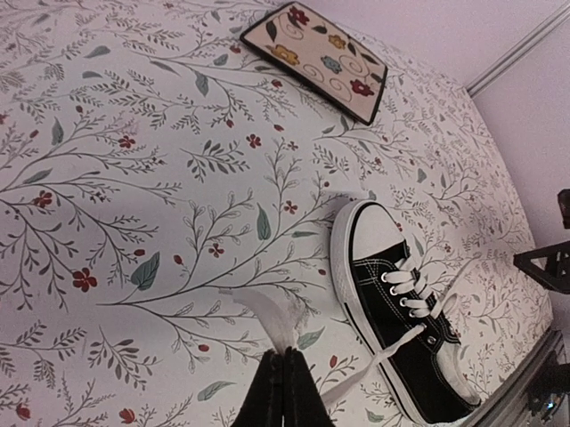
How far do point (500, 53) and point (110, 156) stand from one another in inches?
37.34

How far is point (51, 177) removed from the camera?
202mm

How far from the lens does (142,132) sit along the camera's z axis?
0.840 feet

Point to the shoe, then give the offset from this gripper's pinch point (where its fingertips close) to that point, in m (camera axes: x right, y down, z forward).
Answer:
(401,329), offset (0.112, 0.062, 0.164)

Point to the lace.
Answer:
(278, 318)

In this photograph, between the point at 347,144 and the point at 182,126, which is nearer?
the point at 182,126

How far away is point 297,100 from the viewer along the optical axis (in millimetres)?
364

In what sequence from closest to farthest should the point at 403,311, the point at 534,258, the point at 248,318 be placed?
the point at 248,318 → the point at 403,311 → the point at 534,258

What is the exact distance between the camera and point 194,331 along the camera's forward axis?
21.1 cm

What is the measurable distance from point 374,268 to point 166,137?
226mm

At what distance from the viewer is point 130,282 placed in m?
0.204

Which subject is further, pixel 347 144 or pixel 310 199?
pixel 347 144

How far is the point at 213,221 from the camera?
0.254m

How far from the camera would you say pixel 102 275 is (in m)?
0.196

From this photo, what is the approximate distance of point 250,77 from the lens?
34.5 centimetres

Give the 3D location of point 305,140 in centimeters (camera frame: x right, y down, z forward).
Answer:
(2.6, -7.9, 34.1)

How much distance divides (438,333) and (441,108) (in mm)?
509

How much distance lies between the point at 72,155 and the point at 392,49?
65.0cm

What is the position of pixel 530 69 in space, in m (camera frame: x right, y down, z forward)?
(0.690, -0.388, 0.587)
